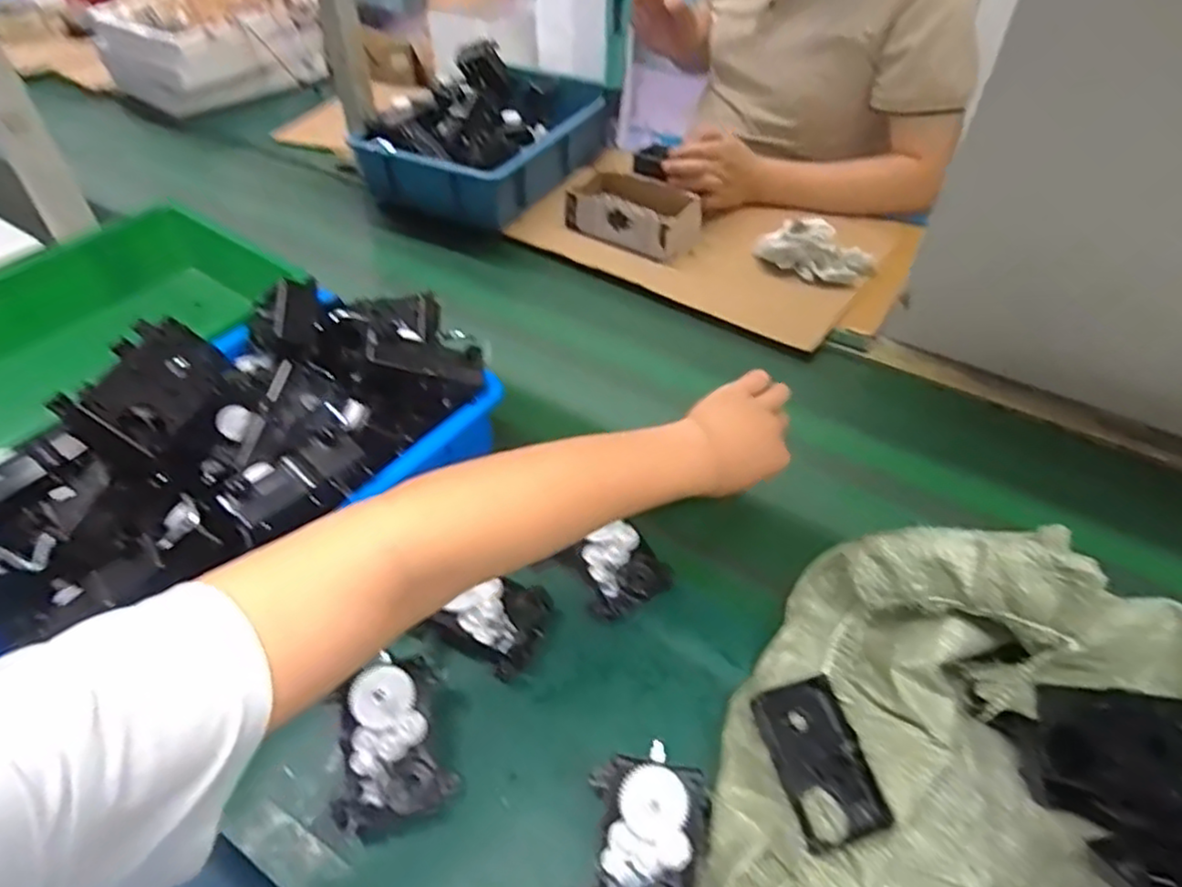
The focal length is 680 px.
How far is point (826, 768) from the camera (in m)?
0.445
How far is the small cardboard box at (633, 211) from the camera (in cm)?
97.8
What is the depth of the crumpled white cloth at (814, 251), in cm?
91.0
